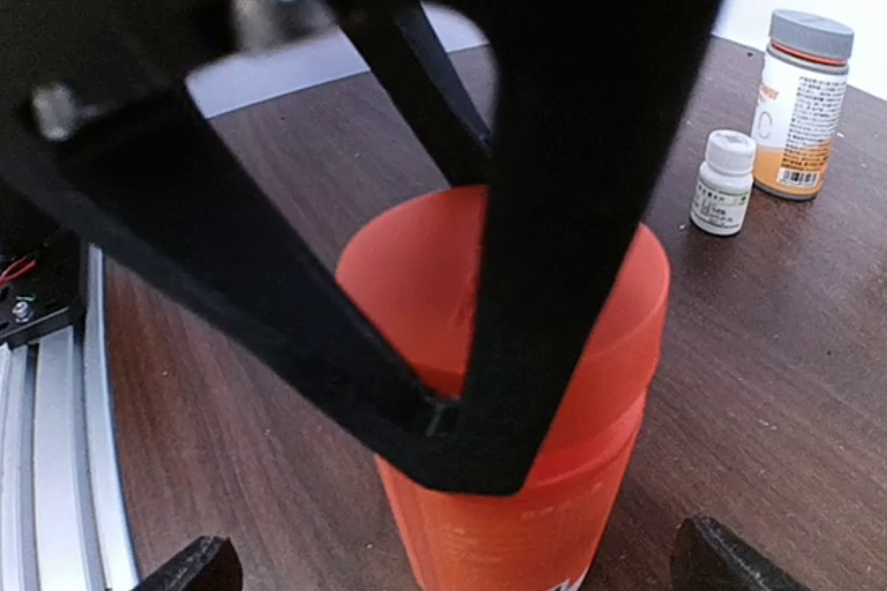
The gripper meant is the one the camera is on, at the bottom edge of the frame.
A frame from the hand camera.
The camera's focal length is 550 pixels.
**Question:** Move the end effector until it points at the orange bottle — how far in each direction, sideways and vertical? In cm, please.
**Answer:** 0.9 cm to the right, 0.3 cm down

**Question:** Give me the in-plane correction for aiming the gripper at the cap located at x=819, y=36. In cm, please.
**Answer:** 19.7 cm to the right, 10.8 cm up

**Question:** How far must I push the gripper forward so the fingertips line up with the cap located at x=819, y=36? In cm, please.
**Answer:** 19.8 cm

